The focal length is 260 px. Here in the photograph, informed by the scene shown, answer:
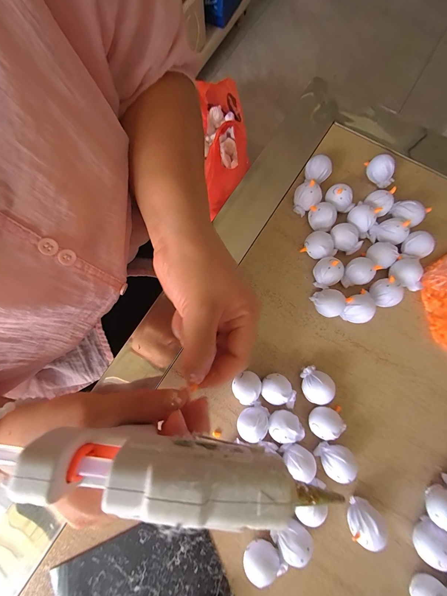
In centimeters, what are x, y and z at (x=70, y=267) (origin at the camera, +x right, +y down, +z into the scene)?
(-11.1, -2.2, 18.5)

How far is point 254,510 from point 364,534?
0.160 m

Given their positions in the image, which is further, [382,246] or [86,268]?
[382,246]

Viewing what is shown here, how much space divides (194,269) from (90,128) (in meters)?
0.124

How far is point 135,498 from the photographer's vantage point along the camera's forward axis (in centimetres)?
9.5

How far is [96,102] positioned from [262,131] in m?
1.533

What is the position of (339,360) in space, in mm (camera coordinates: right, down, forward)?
(109, 59, 241)

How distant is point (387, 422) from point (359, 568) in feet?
0.380

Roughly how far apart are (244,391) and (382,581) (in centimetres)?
18.5

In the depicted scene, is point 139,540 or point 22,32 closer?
point 22,32

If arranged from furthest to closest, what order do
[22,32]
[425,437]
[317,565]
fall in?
[425,437]
[317,565]
[22,32]

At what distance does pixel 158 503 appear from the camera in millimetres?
92

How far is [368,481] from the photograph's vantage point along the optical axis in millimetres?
219

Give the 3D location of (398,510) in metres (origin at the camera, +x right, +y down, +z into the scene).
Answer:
(0.147, 0.178, 0.213)

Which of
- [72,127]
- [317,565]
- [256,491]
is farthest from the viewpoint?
[317,565]

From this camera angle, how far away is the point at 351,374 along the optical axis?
0.238 m

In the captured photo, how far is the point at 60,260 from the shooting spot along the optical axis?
179 millimetres

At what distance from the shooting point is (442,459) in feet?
0.729

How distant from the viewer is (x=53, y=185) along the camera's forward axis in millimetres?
165

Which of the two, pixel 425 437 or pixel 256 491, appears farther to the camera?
pixel 425 437

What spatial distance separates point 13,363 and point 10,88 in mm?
187

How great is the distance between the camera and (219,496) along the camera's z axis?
0.096 metres

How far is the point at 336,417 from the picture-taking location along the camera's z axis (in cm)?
21.2
